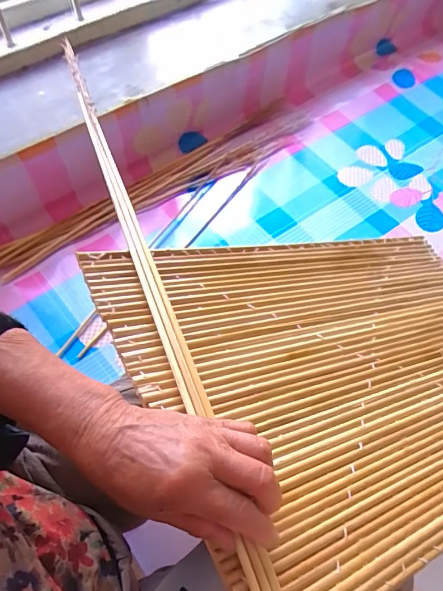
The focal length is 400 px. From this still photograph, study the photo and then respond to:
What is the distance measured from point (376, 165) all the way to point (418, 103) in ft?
0.774

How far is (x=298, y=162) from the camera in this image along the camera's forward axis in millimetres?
1074

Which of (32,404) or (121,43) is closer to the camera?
(32,404)

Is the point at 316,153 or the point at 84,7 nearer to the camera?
the point at 316,153

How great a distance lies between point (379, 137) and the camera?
1115 millimetres

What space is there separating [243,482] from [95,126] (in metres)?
0.515

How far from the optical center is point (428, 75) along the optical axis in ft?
4.022

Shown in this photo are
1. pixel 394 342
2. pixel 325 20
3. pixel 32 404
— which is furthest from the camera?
pixel 325 20

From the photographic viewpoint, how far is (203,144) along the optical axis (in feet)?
3.606

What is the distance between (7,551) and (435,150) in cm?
118.9

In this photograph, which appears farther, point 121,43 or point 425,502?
point 121,43

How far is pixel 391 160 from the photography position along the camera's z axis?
104.6 centimetres

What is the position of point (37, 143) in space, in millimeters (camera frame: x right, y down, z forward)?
(-375, -286, 918)

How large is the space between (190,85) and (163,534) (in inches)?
38.97

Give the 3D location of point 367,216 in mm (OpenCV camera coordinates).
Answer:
(339, -159, 969)

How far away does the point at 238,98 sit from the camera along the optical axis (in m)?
1.136

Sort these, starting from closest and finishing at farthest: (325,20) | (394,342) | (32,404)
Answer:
(32,404) < (394,342) < (325,20)

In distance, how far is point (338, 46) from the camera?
1188 mm

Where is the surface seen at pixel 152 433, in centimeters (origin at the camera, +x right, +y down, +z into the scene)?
(-4.3, 8.9, 23.7)

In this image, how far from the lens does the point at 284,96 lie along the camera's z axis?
1180mm

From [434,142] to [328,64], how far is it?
0.352m

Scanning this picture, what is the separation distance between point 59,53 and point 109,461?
1061mm

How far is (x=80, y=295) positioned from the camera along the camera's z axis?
86.6 cm
